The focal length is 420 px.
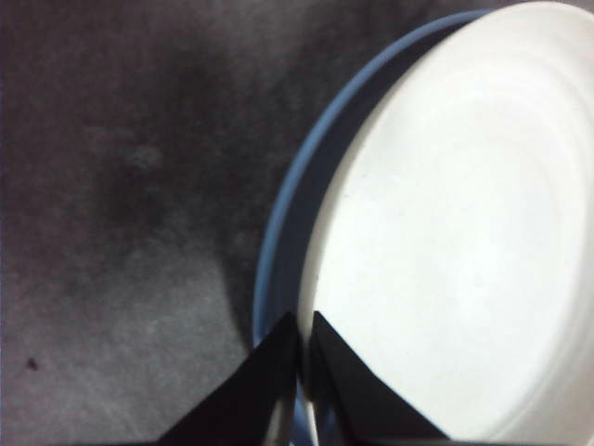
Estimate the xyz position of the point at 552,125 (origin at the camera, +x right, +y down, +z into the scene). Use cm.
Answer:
(11.2, -4.4, 19.0)

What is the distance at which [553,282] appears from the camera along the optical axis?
8.74 inches

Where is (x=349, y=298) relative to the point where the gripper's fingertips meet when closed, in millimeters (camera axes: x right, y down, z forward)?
(16, -2, 31)

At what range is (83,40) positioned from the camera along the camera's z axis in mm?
116

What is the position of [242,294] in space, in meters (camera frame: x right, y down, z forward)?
(-0.023, 0.026, 0.155)

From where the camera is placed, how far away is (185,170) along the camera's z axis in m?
0.136

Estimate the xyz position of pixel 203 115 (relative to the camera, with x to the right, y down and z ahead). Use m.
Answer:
(-0.032, -0.035, 0.135)

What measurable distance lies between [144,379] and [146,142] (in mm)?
79

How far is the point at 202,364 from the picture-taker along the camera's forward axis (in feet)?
0.500

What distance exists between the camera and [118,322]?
0.444 feet

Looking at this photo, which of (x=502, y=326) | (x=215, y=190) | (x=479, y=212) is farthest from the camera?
(x=502, y=326)

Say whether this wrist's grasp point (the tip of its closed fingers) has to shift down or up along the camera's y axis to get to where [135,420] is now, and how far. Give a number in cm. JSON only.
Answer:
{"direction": "down", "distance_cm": 3.7}

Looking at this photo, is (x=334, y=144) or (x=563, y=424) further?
(x=563, y=424)

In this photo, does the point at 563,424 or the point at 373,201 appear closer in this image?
the point at 373,201

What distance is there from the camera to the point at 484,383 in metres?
0.208

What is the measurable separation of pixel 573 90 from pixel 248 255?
0.155m

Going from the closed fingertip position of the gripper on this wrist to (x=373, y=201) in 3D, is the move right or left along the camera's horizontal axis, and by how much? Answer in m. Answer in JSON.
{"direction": "right", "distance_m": 0.024}

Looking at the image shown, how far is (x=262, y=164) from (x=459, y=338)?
0.399ft

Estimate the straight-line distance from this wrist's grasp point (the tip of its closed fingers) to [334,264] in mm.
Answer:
29

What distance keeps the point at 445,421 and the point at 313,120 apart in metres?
0.148

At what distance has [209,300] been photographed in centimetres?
14.9

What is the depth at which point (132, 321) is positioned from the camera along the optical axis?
0.137m

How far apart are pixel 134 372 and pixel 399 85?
12.7cm

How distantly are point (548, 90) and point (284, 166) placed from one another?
117 millimetres

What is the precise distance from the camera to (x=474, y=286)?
0.631ft

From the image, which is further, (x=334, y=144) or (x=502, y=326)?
(x=502, y=326)

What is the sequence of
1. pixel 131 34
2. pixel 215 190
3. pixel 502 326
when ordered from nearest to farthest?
pixel 131 34 < pixel 215 190 < pixel 502 326
